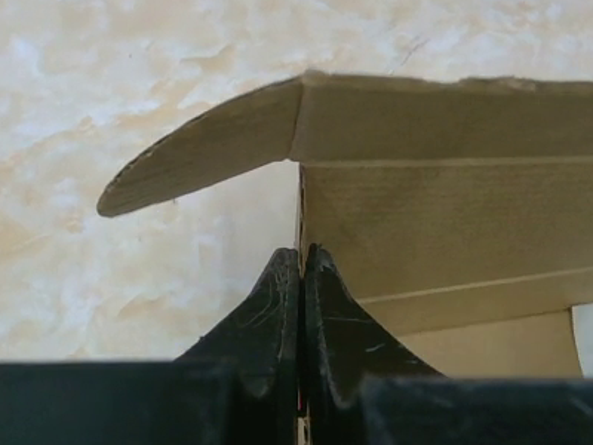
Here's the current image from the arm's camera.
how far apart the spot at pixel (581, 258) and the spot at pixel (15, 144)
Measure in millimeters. 248 mm
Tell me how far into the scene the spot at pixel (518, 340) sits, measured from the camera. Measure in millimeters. 255 mm
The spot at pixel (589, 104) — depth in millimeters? 123 mm
